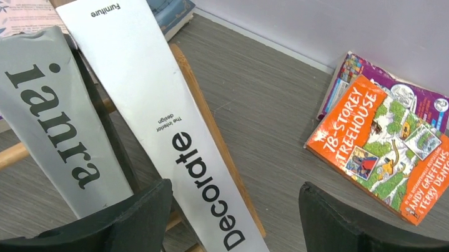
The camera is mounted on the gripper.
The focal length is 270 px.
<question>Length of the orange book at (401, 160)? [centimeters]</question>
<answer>I'd say 19.5 cm.</answer>
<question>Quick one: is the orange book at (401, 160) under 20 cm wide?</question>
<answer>Yes</answer>
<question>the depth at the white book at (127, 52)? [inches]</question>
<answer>Estimated at 5.6 in.</answer>
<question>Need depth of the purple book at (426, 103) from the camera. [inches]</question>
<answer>About 17.5 in from the camera.</answer>
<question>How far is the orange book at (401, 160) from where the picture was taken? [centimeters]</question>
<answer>Somewhere near 38.9 cm.</answer>
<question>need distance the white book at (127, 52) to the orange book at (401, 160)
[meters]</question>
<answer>Approximately 0.390 m.</answer>
